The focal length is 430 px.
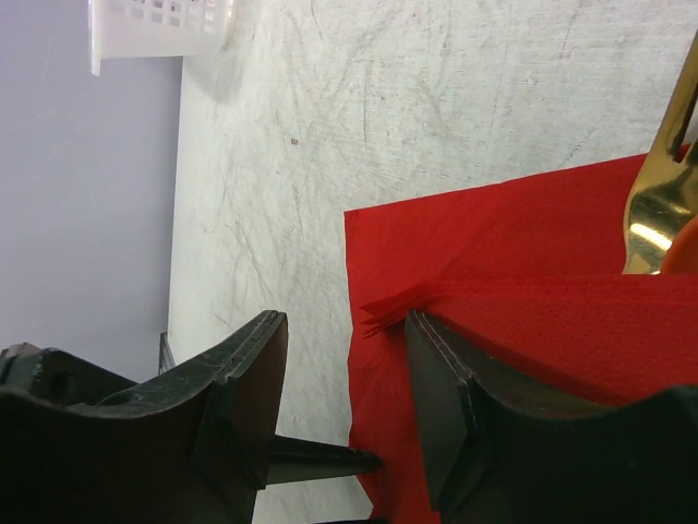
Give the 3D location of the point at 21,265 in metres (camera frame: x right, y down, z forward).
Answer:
(-0.444, 0.007, 0.579)

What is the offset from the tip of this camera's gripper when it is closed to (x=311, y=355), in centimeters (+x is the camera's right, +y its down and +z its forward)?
(-1.7, 3.5, 9.6)

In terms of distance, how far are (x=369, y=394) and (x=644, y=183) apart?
0.132 metres

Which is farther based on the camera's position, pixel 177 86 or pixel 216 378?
pixel 177 86

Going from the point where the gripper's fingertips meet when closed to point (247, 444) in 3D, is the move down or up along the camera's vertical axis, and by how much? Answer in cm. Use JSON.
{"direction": "down", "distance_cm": 2.2}

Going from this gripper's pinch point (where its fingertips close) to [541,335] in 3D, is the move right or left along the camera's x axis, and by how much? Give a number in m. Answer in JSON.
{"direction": "right", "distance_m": 0.051}

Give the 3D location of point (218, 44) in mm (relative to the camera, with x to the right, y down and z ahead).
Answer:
(-115, -194, 381)

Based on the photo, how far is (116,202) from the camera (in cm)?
60.8

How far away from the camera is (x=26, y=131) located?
1.740 ft

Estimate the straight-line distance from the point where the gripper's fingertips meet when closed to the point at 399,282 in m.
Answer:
0.032

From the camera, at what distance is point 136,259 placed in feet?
2.133

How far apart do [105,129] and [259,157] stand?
375 mm

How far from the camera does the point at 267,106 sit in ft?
0.992

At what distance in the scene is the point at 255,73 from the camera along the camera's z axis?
32.4cm

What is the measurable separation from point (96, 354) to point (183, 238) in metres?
0.275

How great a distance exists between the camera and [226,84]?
39.0cm

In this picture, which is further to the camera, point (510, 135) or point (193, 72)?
point (193, 72)

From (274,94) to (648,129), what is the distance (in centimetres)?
24.2

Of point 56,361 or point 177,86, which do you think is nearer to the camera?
point 56,361

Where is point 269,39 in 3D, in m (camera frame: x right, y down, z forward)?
(-0.054, -0.155, 0.300)

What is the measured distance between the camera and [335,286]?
221 mm

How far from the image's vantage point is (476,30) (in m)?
0.142

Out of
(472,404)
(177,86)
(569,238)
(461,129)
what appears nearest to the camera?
(472,404)

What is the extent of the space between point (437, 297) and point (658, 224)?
0.216 feet

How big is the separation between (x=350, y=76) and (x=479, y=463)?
18.5cm

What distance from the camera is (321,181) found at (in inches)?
9.25

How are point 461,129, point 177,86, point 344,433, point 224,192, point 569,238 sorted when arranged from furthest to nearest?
point 177,86 → point 224,192 → point 344,433 → point 461,129 → point 569,238
